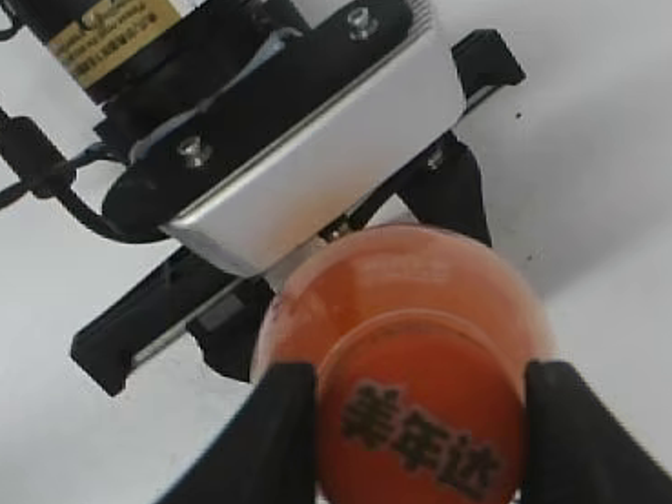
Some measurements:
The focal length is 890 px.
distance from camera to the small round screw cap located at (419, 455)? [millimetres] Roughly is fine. Around 112 mm
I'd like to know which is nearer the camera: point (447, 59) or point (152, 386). Point (447, 59)
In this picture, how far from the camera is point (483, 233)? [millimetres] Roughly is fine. Around 271 mm
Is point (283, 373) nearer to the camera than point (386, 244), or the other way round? Point (283, 373)
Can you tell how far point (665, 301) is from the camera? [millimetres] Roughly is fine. Around 339 mm
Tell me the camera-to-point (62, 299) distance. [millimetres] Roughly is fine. Around 359 mm
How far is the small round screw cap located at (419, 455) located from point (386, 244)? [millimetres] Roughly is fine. Around 50 mm
